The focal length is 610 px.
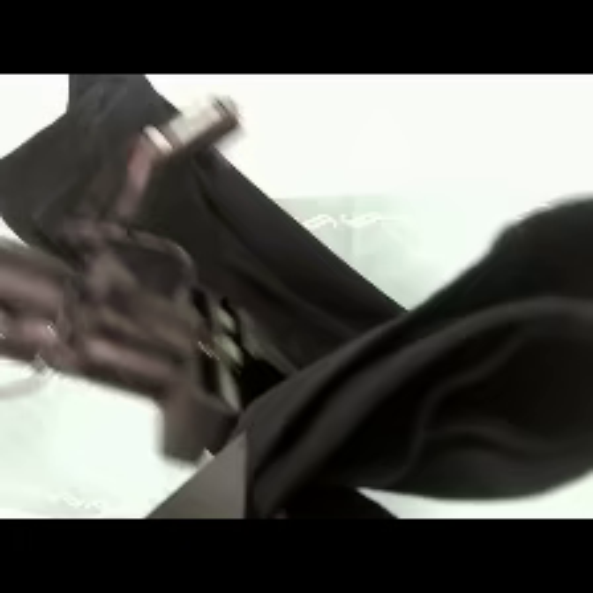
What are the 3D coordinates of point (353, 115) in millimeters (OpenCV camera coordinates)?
(68, -151, 428)

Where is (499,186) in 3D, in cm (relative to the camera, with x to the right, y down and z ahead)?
(15.4, -9.1, 38.8)

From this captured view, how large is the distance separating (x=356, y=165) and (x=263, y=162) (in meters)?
0.07

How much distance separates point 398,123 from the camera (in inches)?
16.34

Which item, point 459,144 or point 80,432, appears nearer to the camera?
point 459,144

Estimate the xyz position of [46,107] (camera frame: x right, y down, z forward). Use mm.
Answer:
(-195, -206, 562)

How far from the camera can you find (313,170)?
44.3 cm

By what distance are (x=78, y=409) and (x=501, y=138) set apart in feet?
1.35

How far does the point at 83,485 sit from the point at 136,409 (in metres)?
0.10

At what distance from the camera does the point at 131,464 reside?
0.54 metres

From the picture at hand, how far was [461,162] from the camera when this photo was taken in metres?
0.40

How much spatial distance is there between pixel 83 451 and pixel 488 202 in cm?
40.2

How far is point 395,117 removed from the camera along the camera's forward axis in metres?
0.42

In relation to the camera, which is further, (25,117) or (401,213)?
(25,117)

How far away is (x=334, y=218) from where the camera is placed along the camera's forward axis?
1.434ft

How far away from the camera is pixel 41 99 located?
0.56m

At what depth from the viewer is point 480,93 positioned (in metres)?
0.39

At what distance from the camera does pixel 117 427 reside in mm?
541

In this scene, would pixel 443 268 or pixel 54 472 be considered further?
pixel 54 472

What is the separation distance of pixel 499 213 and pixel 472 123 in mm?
62
